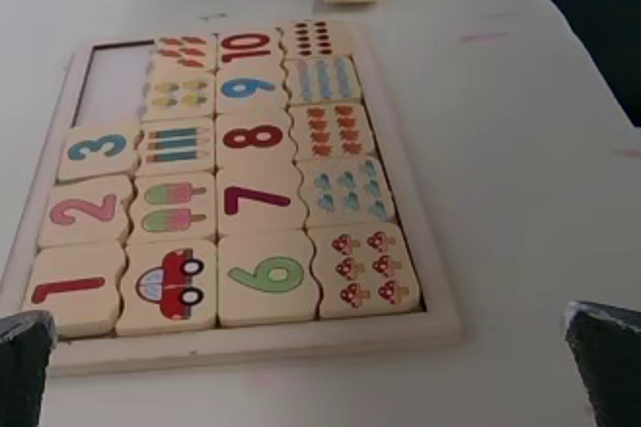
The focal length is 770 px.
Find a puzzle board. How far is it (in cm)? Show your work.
Pixel: (225, 209)
Edges: (25, 215), (414, 179)
Span in the image = sqrt((414 - 25)^2 + (215 - 179)^2) = 391 px
Real span: about 13.2 cm
Depth = focal length * real span / span in the image = 770 * 13.2 / 391 = 26.0 cm
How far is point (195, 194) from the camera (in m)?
0.26
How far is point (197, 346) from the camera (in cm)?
20.7
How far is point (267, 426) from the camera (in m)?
0.19
